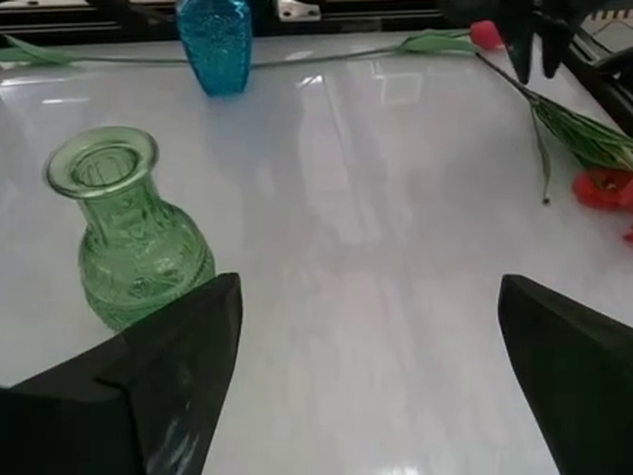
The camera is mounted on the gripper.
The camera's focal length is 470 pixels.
| fingertip closer (the small blue vase located at [214, 15] or the green vase located at [145, 263]) | green vase |
